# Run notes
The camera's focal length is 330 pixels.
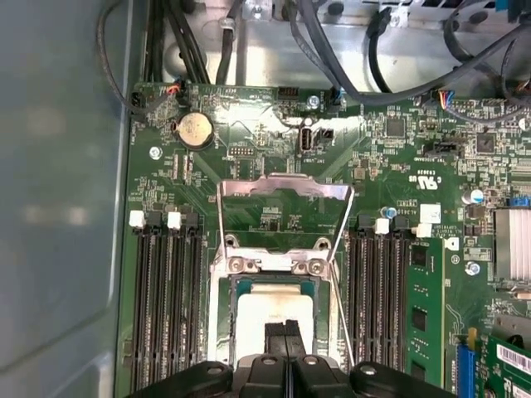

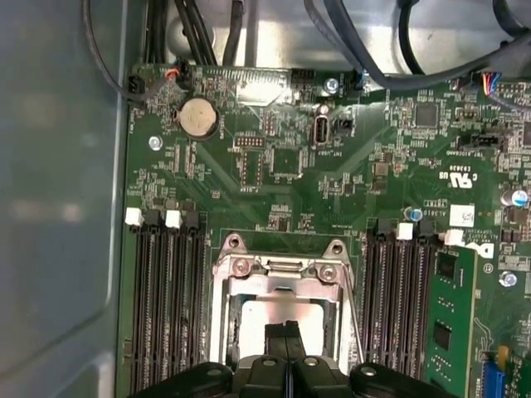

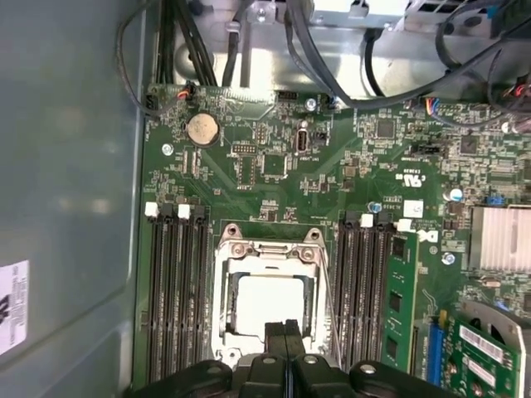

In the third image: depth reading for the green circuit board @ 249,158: 8.7 in.
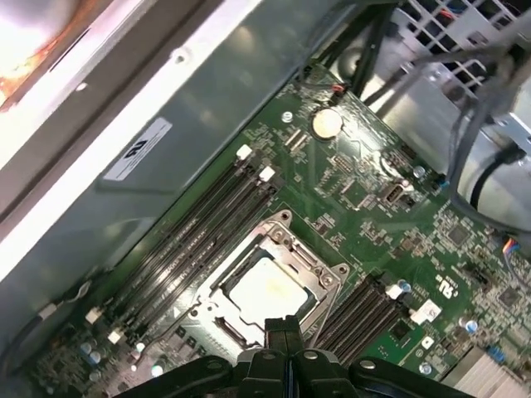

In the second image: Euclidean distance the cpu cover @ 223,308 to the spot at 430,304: 4.3 in.
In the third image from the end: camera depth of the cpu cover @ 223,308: 7.0 in.
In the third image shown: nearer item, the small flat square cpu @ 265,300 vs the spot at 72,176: The spot at 72,176.
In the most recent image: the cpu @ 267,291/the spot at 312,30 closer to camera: The spot at 312,30.
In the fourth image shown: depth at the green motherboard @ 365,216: 9.1 in.
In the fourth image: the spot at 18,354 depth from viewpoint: 7.6 in.
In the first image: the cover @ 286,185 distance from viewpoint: 5.6 in.
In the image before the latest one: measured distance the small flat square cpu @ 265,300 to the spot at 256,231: 1.8 in.
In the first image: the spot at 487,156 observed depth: 8.1 in.
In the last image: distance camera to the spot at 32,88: 9.9 in.
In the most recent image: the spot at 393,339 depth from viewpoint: 8.5 in.
